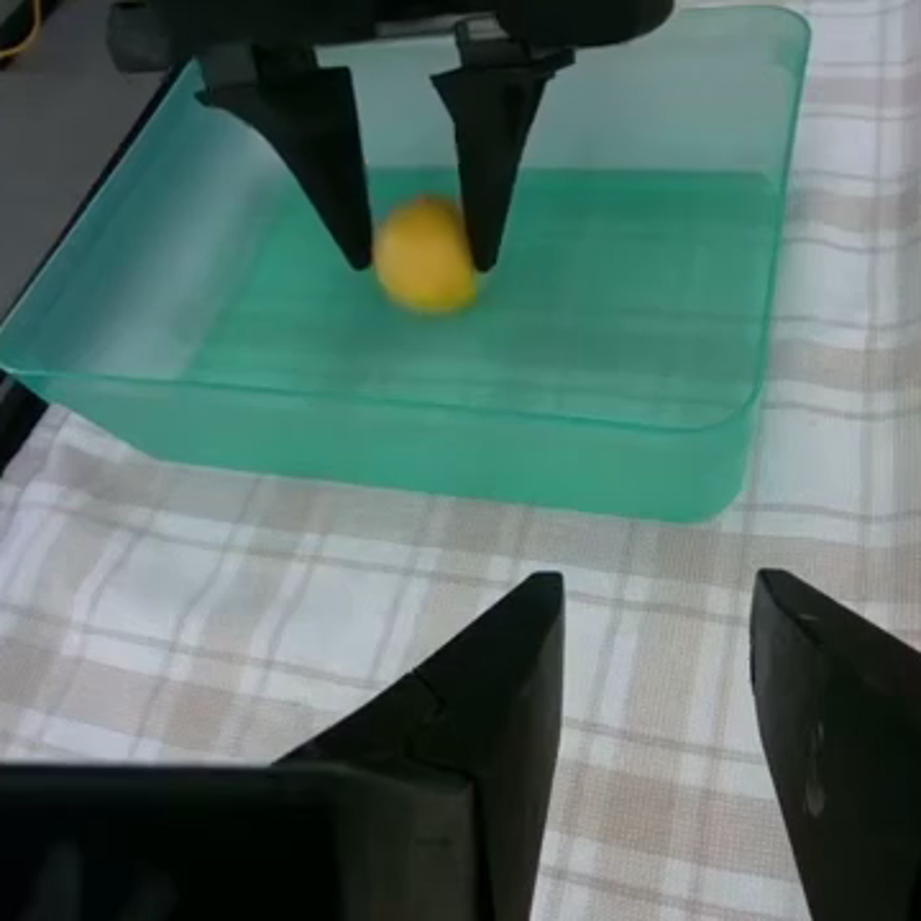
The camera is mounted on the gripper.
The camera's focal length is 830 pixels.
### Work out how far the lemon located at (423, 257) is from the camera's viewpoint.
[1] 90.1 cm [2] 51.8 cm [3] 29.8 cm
3

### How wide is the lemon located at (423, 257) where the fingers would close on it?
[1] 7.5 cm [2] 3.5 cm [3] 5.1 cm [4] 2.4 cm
2

